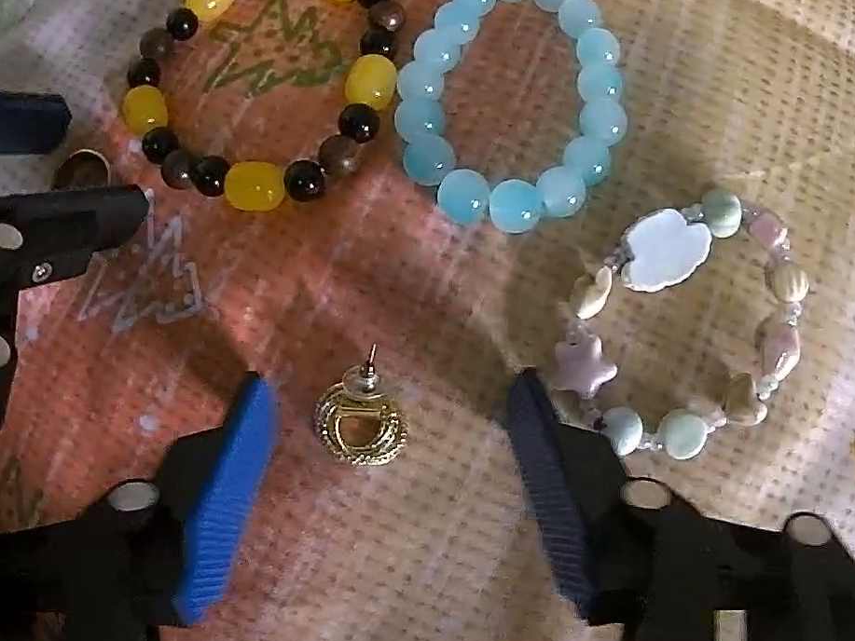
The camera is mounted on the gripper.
Question: teleop here, will the gold earring at pixel <363, 429> fit between the pads at 0.75 cm open? Return a boolean.
Answer: false

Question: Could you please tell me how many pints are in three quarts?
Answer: Six pints.

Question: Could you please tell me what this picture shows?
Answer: It shows several beaded bracelets and a gold-coloured earring lying on a patterned, woven-looking cloth, with black and blue gripper parts at the edges.

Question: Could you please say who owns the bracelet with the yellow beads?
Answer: Sorry, the photo can't tell me that.

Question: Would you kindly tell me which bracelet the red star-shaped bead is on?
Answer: The star-shaped bead is actually pale pinkish-lilac, not red, and it's on the bracelet at the right.

Question: how far away is the gold earring at pixel <363, 429> from the camera in this shot
Answer: 11.7 cm

